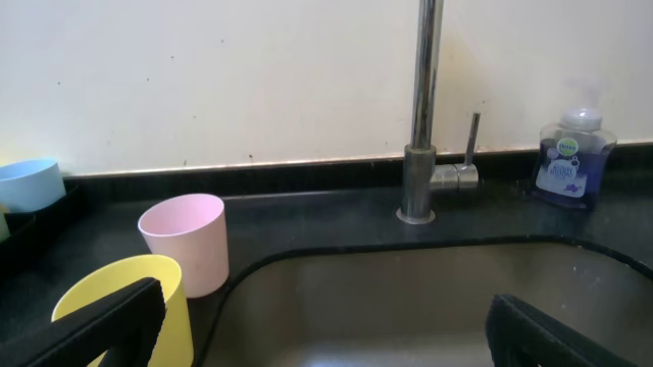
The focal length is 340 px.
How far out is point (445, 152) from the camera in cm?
50.8

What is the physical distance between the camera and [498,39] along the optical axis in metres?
0.447

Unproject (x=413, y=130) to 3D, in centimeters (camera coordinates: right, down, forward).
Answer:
(10.3, -6.5, 38.8)

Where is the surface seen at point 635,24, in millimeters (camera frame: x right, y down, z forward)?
(415, -217, 446)

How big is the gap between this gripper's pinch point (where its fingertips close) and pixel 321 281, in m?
0.305

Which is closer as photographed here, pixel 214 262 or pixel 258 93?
pixel 214 262

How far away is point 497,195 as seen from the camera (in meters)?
0.469

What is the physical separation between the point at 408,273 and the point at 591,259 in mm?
201

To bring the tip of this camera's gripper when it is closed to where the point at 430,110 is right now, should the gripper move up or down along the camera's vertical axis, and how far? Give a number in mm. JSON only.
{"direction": "up", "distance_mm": 120}

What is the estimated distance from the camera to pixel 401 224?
413 millimetres

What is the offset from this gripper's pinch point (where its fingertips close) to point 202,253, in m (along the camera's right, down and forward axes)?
(-0.111, 0.026, 0.205)

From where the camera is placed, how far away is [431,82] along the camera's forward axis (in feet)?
1.168

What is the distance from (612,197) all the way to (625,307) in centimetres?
17.6

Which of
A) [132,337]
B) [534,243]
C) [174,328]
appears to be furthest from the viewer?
[534,243]

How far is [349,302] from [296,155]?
22.5 centimetres

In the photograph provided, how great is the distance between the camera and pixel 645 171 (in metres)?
0.513

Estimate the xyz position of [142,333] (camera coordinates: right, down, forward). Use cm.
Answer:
(-4.7, 3.8, 8.6)

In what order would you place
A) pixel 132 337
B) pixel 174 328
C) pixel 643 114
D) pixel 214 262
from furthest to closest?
pixel 643 114, pixel 214 262, pixel 174 328, pixel 132 337

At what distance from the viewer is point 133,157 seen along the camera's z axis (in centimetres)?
49.9

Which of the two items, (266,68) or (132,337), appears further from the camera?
(266,68)

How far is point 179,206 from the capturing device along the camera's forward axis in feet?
1.100

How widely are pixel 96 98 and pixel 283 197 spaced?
0.294 m

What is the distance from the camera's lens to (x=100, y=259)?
38.5 cm

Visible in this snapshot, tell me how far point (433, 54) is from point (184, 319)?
33.2 cm

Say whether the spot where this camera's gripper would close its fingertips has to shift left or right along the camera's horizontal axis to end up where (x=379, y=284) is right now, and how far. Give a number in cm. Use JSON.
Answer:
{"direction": "right", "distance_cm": 6.4}

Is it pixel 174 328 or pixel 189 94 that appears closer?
pixel 174 328

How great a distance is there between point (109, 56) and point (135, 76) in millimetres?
38
